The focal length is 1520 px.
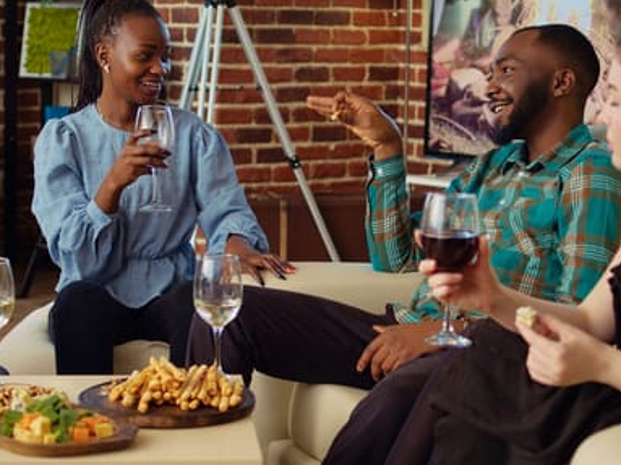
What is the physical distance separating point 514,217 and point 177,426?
89 cm

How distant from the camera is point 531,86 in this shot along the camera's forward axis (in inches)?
114

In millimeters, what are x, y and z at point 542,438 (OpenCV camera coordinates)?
(328, 291, 2158)

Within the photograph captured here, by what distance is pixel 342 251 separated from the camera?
17.1 feet

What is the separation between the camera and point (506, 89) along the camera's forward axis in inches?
115

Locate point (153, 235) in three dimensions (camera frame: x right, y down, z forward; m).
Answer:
(-0.36, 0.01, 3.46)

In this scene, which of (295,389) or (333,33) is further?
(333,33)

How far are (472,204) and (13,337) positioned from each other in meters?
1.48

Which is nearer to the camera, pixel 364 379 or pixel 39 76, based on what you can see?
pixel 364 379

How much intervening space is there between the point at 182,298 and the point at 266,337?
0.42m

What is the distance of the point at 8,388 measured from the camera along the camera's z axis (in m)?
2.41

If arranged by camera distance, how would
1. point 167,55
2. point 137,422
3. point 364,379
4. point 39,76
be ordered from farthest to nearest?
1. point 39,76
2. point 167,55
3. point 364,379
4. point 137,422

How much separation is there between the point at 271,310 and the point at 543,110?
648mm

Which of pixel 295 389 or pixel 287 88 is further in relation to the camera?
pixel 287 88

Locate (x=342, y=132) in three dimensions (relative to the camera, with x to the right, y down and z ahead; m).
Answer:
(0.12, -0.39, 5.85)

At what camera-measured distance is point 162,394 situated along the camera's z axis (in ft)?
7.69

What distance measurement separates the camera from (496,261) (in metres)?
2.87

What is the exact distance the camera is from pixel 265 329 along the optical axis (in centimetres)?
294

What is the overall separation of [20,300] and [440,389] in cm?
383

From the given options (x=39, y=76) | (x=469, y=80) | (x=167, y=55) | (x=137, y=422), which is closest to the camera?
(x=137, y=422)

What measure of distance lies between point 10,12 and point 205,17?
1.69m

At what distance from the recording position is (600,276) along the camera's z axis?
2.66 m

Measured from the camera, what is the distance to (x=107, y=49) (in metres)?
3.51
